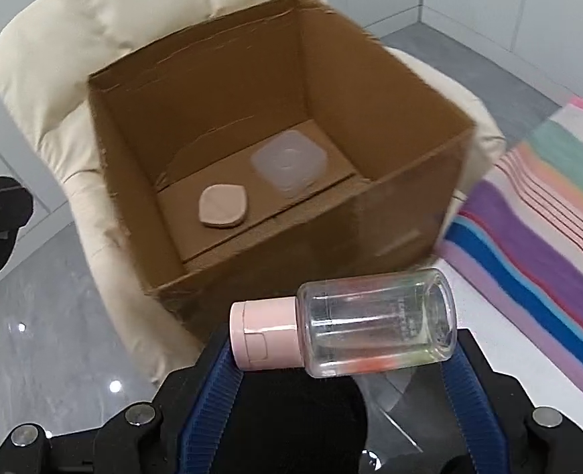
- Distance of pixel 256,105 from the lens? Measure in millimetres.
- It's about 549 mm away.
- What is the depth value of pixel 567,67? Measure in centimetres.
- Approximately 97.6 cm.
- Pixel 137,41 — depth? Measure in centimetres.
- Pixel 137,41 sits about 51.6 cm away.
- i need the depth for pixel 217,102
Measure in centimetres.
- The depth is 51.3 cm.
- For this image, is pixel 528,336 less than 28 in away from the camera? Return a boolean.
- True
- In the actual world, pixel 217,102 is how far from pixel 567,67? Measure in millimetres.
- I get 1096 mm.
